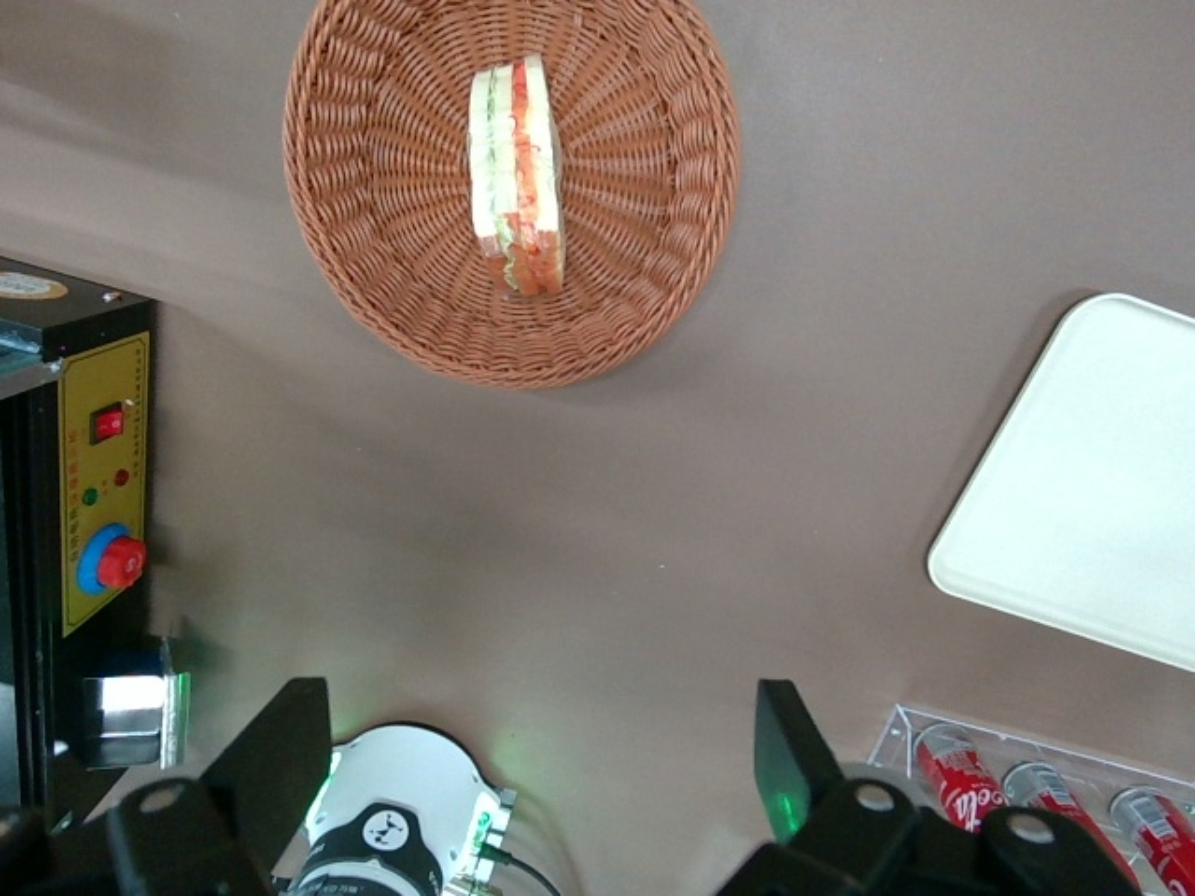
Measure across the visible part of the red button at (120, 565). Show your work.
Real size ≈ 4.1 cm
Edges: (110, 586), (135, 538)
Apparent size = √((135 - 110)² + (586 - 538)²) = 54 px
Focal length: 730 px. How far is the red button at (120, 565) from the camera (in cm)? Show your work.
Distance = focal length × real size / apparent size = 730 × 4.1 / 54 = 55.4 cm
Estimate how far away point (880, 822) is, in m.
0.099
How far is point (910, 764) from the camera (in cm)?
67.1
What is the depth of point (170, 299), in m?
0.568
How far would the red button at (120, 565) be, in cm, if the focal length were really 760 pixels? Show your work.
Distance = focal length × real size / apparent size = 760 × 4.1 / 54 = 57.7 cm
